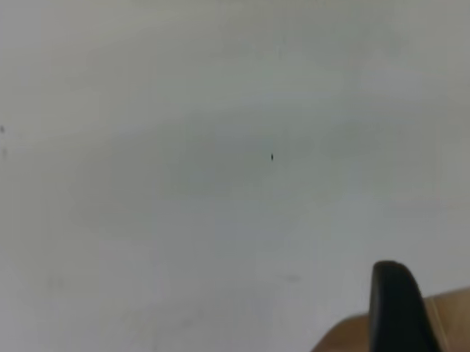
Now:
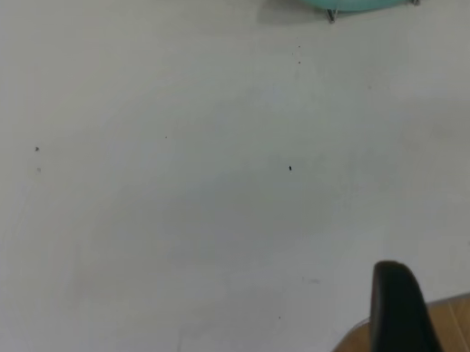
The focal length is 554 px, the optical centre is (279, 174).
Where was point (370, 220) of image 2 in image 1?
[356, 213]
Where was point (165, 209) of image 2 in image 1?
[141, 196]
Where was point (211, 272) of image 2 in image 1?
[190, 266]
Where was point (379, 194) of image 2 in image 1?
[366, 184]
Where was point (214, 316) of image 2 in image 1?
[193, 313]
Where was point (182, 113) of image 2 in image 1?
[158, 91]
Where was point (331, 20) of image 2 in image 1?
out of view
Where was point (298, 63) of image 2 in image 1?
[284, 37]
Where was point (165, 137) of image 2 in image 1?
[140, 117]
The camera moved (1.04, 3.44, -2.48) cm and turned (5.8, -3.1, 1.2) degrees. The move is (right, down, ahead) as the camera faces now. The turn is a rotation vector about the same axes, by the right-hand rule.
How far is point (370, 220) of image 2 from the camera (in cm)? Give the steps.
Match in image 1: (356, 213)
Lens distortion: small
With the camera's turn undone = (356, 213) rotated by (-5.8, 3.1, -1.2) degrees = (389, 269)
Shift in y = 269 − 220 = 49 px
Pixels from centre = 269 − 174 = 95 px
Depth = (focal length × move down − pixels from centre × move ahead) / shift = (554 × 3.44 − 95 × (-2.48)) / 49 = (1905.76 − (-235.6)) / 49 = 2141.36 / 49 = 43.7 cm
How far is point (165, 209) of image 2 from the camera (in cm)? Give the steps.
Match in image 1: (141, 196)
Lens distortion: small
With the camera's turn undone = (141, 196) rotated by (-5.8, 3.1, -1.2) degrees = (172, 255)
Shift in y = 255 − 209 = 46 px
Pixels from centre = 255 − 174 = 81 px
Depth = (focal length × move down − pixels from centre × move ahead) / shift = (554 × 3.44 − 81 × (-2.48)) / 46 = (1905.76 − (-200.88)) / 46 = 2106.64 / 46 = 45.8 cm
